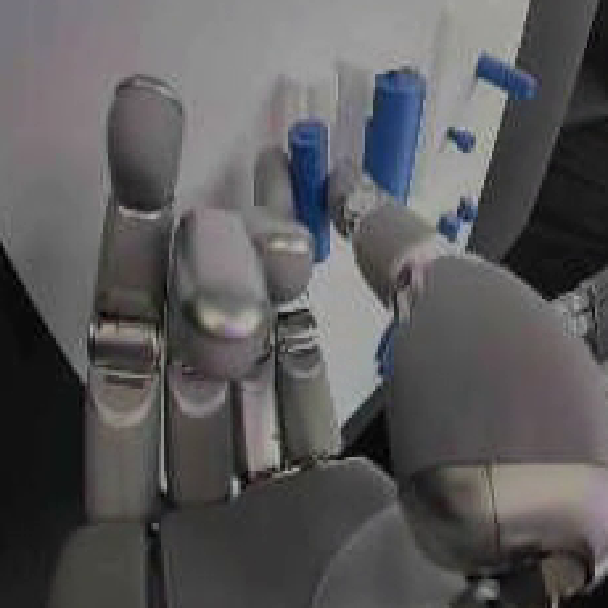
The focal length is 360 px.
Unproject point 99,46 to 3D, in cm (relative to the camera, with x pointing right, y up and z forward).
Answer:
(-6.0, 5.7, 8.2)

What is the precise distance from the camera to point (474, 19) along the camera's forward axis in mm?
187

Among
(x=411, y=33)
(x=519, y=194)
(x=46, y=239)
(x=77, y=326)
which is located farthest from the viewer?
(x=519, y=194)

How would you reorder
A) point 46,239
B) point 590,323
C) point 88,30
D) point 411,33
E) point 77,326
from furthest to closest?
point 590,323 → point 411,33 → point 77,326 → point 46,239 → point 88,30

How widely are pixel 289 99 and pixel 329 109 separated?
0.017 meters

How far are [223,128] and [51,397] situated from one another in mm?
114

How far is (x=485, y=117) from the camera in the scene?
269 millimetres

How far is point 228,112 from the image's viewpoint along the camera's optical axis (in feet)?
0.401

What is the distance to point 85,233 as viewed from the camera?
10.9 centimetres

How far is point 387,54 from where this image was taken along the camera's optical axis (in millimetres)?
156

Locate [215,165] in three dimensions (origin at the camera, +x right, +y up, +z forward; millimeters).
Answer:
(-35, 42, 131)

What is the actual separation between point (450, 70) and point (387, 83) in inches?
3.71

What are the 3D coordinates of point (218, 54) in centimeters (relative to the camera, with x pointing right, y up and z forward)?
(-3.1, 6.7, 10.7)

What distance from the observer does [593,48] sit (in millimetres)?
943

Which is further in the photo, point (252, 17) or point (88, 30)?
point (252, 17)

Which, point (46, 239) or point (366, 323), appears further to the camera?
point (366, 323)

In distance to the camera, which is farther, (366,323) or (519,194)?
(519,194)

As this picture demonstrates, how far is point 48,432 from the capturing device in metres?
0.136

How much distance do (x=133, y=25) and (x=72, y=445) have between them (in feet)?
0.477

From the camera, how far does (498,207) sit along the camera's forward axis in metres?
0.475

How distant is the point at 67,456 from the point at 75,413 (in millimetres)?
24

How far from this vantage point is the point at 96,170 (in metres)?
0.101

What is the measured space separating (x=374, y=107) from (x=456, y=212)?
21.6 centimetres
